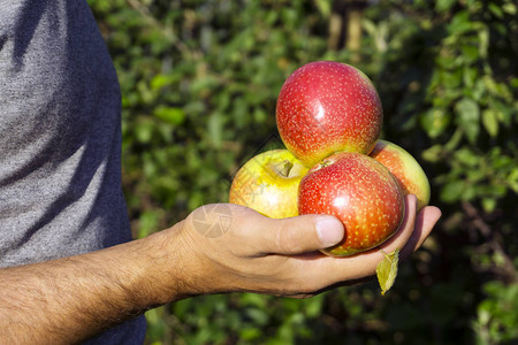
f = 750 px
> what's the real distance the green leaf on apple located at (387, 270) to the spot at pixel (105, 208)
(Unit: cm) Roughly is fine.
22 cm
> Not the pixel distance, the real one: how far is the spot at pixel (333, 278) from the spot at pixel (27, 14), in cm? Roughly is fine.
29 cm
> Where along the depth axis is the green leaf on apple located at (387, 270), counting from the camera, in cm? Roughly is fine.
53 cm
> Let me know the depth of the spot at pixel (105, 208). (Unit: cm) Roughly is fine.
58 cm
